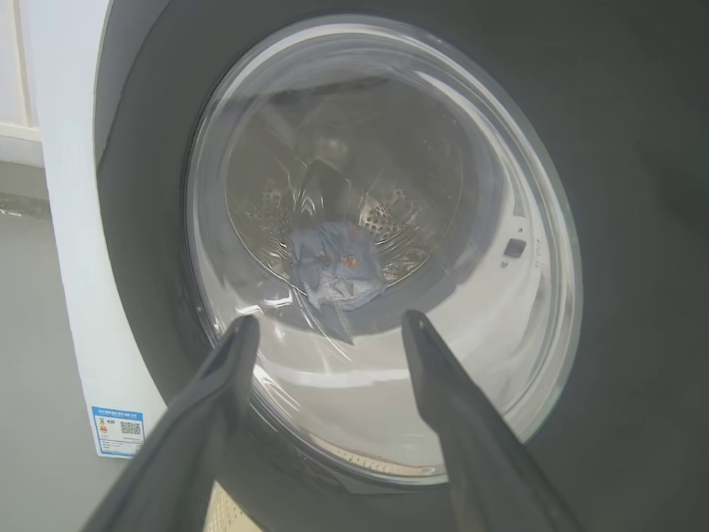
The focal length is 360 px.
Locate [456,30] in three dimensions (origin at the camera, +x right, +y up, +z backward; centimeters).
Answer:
(8.2, 19.0, -29.7)

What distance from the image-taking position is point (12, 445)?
20.44 inches

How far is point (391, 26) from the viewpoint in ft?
1.003

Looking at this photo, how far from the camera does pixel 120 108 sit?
0.930 ft

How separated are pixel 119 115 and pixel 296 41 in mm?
156

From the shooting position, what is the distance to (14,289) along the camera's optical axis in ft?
2.705

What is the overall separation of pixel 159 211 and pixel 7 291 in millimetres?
829

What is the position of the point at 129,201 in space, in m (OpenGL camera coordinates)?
(-0.201, 0.058, -0.315)

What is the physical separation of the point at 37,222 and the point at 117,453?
3.241 ft

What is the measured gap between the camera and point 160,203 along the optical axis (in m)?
0.325

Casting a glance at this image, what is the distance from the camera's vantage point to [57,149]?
1.033 feet

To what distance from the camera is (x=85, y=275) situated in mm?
374

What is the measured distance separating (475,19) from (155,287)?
1.225 ft

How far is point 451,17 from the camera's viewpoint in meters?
0.290

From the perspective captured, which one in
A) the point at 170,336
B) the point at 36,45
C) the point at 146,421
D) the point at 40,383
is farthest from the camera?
the point at 40,383

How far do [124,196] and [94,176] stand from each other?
4.7 centimetres

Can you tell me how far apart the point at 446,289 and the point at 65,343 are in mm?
785

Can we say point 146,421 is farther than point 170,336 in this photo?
Yes

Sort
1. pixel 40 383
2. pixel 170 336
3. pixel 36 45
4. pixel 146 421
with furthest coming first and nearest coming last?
pixel 40 383, pixel 146 421, pixel 170 336, pixel 36 45

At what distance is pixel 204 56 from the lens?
284 mm

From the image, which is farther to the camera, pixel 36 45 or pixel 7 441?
pixel 7 441

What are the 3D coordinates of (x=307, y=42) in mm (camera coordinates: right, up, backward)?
(-38, 183, -298)

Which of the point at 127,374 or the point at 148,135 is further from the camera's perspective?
the point at 127,374
